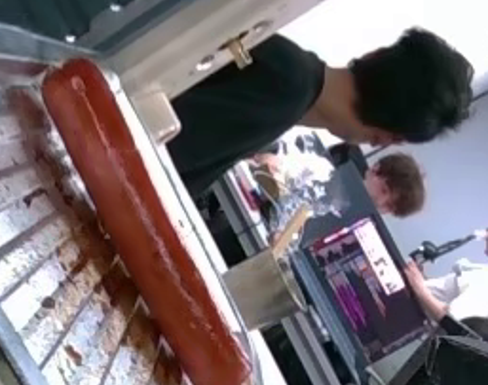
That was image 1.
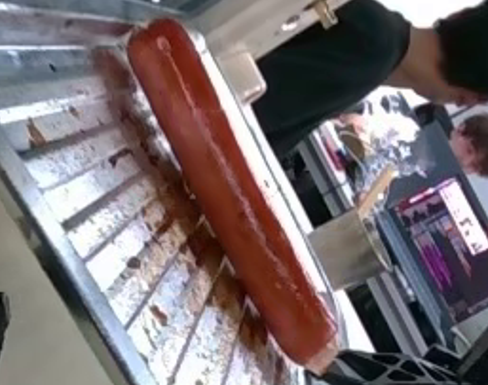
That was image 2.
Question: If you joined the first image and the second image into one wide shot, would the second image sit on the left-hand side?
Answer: yes

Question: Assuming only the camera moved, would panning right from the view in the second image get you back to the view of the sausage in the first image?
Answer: yes

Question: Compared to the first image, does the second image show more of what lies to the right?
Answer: no

